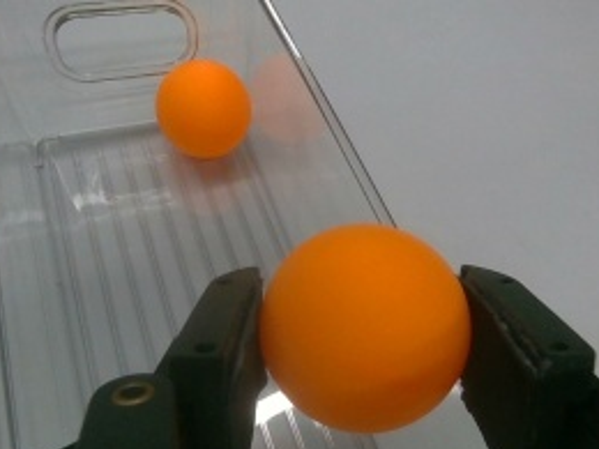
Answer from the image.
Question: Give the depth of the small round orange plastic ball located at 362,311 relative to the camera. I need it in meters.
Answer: I'd say 0.081 meters.

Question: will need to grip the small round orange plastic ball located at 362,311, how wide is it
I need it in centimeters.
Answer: I'd estimate 3.6 centimeters.

